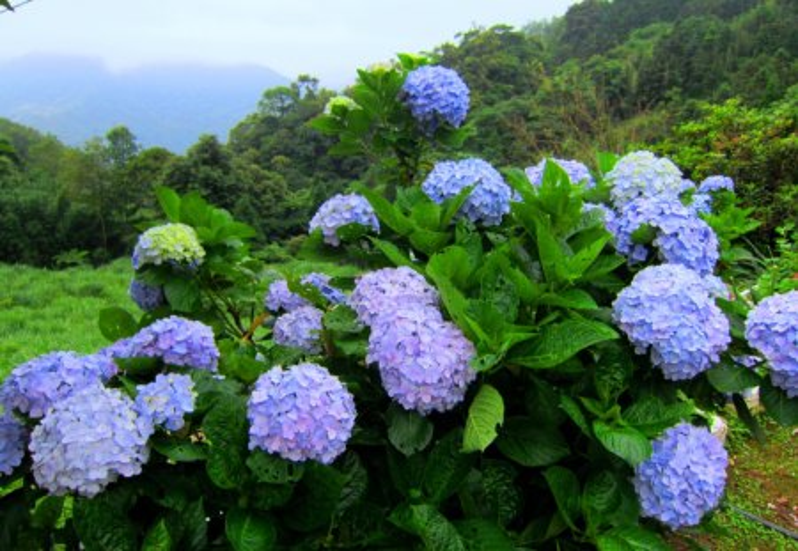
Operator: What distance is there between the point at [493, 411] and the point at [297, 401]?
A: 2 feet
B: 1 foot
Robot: B: 1 foot
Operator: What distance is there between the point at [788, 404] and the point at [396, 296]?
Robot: 2 feet.
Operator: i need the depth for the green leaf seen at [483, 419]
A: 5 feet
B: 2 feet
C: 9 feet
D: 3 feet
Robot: A: 5 feet
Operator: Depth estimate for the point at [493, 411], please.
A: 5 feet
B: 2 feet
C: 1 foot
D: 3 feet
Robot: A: 5 feet
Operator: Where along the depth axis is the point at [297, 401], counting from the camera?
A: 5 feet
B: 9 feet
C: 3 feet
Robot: A: 5 feet
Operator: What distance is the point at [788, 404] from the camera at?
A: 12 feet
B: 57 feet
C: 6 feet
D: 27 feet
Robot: C: 6 feet
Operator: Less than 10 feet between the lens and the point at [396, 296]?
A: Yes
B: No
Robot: A: Yes
